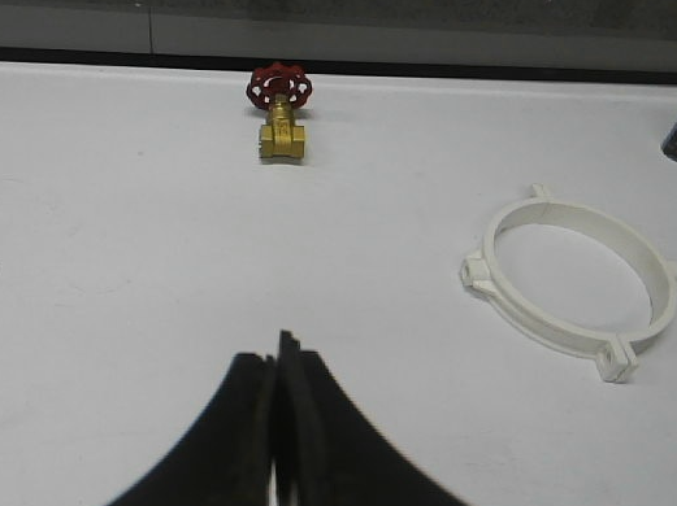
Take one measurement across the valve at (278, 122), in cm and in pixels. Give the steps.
True size ≈ 7.2 cm
Edges: (278, 62), (278, 155)
Apparent size = 155 - 62 = 93 px
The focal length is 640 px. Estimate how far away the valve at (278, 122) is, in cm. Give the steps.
Distance = focal length × true size / apparent size = 640 × 7.2 / 93 = 49.5 cm
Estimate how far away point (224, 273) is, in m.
0.413
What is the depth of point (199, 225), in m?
0.441
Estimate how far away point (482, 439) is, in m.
0.346
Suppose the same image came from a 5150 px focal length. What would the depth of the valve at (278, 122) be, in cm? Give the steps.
Distance = focal length × true size / apparent size = 5150 × 7.2 / 93 = 398.7 cm
